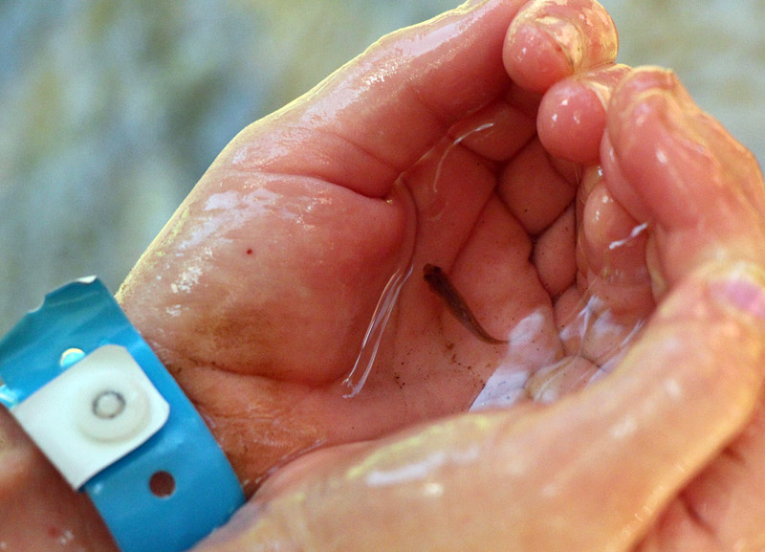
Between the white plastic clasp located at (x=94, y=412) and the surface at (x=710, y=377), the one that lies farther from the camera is the white plastic clasp located at (x=94, y=412).
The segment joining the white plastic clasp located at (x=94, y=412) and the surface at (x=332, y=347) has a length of 0.049 m.
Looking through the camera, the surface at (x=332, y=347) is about 0.206 m away.
